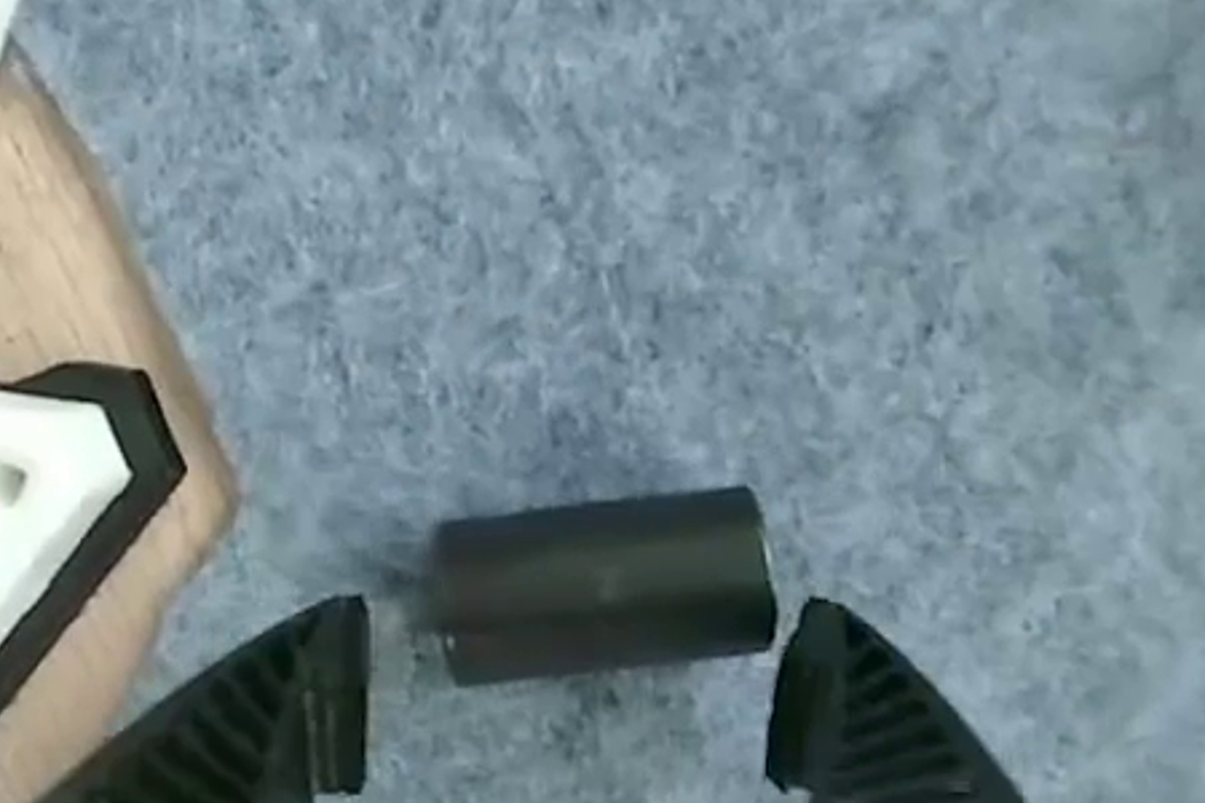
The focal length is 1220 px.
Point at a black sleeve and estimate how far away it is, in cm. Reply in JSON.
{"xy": [603, 584], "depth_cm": 12.2}
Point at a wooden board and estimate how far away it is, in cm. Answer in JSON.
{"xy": [4, 303], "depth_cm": 13.9}
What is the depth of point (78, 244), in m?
0.138
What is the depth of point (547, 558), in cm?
12.3
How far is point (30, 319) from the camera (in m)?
0.139
